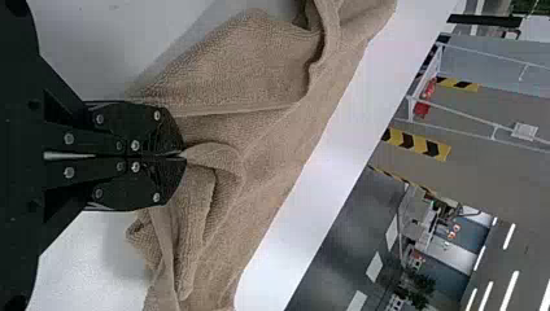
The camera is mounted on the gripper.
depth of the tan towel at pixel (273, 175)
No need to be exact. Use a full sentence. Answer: From where the picture was taken, the tan towel at pixel (273, 175) is about 0.33 m away.
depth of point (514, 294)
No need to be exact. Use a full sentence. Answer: From where the picture was taken, point (514, 294) is about 6.25 m away.
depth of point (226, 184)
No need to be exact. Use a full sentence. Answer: From where the picture was taken, point (226, 184) is about 0.27 m away.
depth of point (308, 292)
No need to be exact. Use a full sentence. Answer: From where the picture was taken, point (308, 292) is about 3.37 m away.
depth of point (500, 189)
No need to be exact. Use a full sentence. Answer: From where the picture was taken, point (500, 189) is about 2.05 m away.
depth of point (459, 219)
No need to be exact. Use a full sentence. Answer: From where the picture was taken, point (459, 219) is about 11.77 m away.
